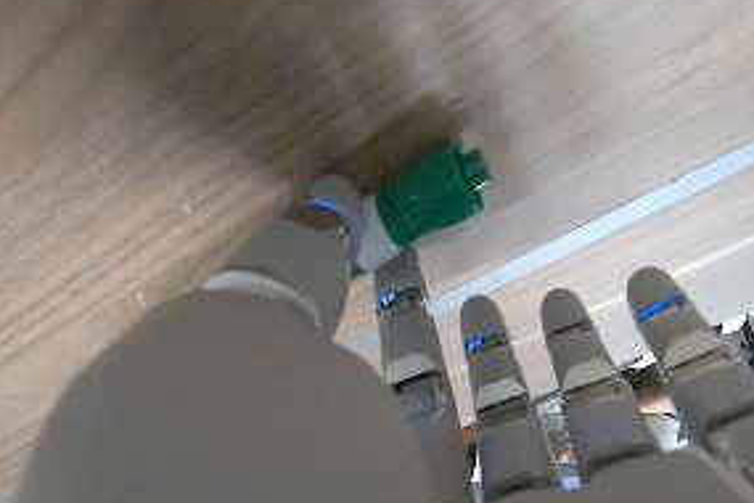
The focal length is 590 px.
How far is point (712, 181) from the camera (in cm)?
21.4
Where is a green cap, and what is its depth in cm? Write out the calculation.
Location: (427, 202)
Edges: (382, 216), (484, 165)
Apparent span = sqrt((484 - 382)^2 + (216 - 165)^2) = 114 px
Physical span ≈ 2.7 cm
Depth = focal length * physical span / apparent span = 590 * 2.7 / 114 = 14.0 cm
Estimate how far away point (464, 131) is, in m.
0.15
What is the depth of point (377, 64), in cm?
11.9
